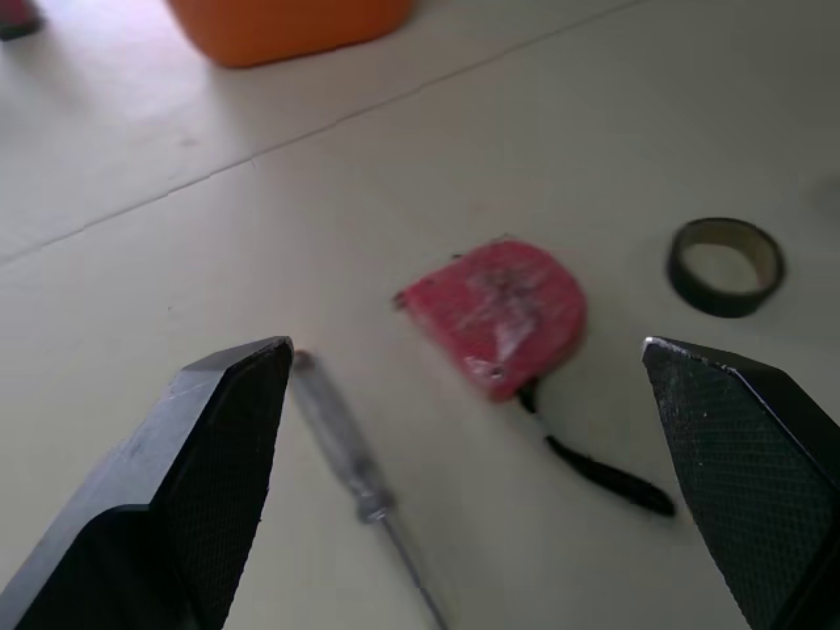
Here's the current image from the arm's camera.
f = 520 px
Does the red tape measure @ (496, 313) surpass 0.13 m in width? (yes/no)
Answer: no
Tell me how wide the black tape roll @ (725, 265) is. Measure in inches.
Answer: roughly 1.7 in
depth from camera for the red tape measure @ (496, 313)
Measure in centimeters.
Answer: roughly 18.9 cm
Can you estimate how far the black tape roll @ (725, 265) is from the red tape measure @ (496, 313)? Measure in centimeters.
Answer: roughly 9.9 cm
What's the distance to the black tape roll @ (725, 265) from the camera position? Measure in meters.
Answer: roughly 0.206 m
